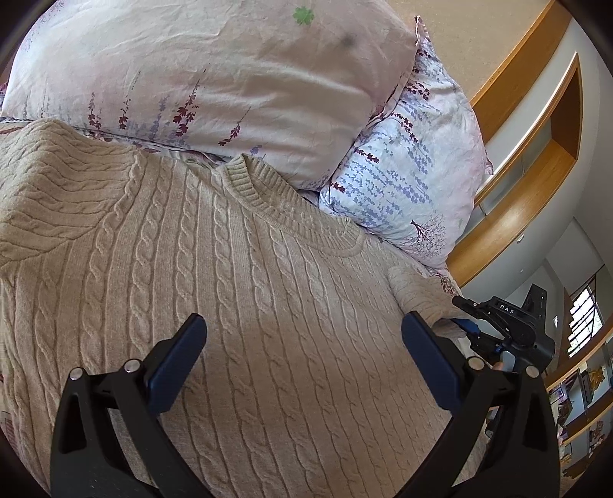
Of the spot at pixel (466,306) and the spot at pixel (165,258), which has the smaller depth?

the spot at pixel (165,258)

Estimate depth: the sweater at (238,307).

about 14.4cm

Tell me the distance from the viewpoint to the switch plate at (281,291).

not in the image

